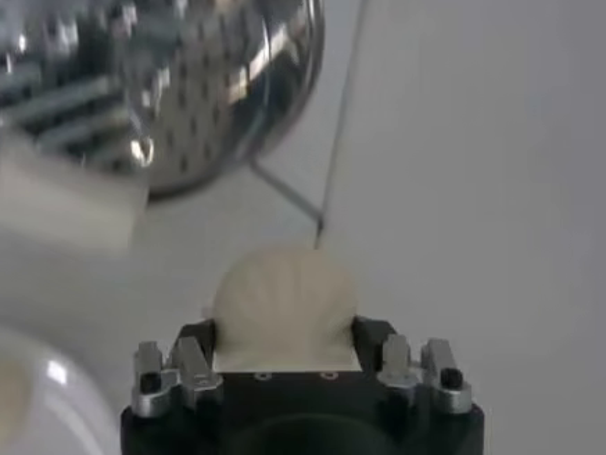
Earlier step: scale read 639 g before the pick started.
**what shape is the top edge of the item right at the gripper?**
The top edge is rounded, like a dome.

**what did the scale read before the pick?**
639 g

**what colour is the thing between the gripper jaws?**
It's a cream or off-white colour.

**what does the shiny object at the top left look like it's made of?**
It looks like polished metal, probably stainless steel.

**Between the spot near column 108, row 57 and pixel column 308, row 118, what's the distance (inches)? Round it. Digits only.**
13

